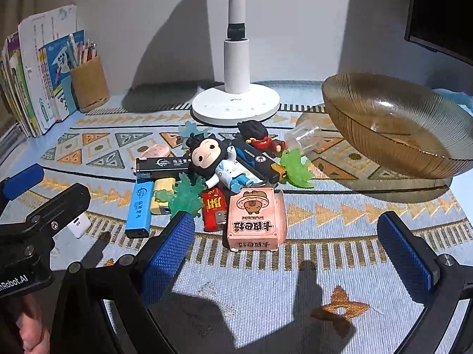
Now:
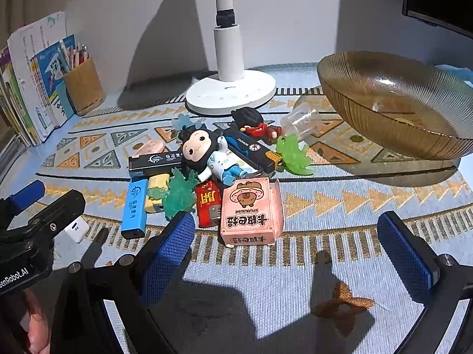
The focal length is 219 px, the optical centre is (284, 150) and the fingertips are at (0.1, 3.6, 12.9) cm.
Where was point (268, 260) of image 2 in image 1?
[271, 264]
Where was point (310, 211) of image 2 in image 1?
[310, 221]
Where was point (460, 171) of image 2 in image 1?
[451, 190]
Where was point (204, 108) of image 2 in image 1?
[210, 117]
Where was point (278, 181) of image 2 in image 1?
[281, 191]
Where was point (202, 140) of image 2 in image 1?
[212, 149]
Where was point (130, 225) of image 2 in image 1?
[135, 225]
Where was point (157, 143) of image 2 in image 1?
[163, 147]
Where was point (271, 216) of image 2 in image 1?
[276, 223]
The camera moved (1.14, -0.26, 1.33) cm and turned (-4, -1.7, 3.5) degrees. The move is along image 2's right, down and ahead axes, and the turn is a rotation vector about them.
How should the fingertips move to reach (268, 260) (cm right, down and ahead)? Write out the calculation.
In image 1: (271, 264)
Lens distortion: noticeable, but triangulation still works here
With the camera's turn undone = (271, 264) rotated by (4, 1.7, -3.5) degrees = (284, 246)
Shift in x = 284 - 268 = 16 px
Pixels from centre = 284 - 284 = 0 px
Depth = (focal length * move right - pixels from centre * move ahead) / shift = (219 * 1.14 - 0 * 1.33) / 16 = (249.66 - 0) / 16 = 249.66 / 16 = 15.6 cm
Right of the camera ≈ -1.2 cm
Down from the camera ≈ 8.6 cm
From the fingertips = (right, down, depth) - fingertips = (-1.2, 8.6, 15.6) - (0.1, 3.6, 12.9) = (-1.3, 5.0, 2.7) cm
Between the fingers? no
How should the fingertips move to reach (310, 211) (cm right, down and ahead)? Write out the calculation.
In image 1: (310, 221)
Lens distortion: too large to triangulate
Estimated depth ≈ 18.5 cm
Right of the camera ≈ 2.3 cm
Down from the camera ≈ 5.3 cm
From the fingertips = (right, down, depth) - fingertips = (2.3, 5.3, 18.5) - (0.1, 3.6, 12.9) = (2.2, 1.7, 5.6) cm
Between the fingers? no
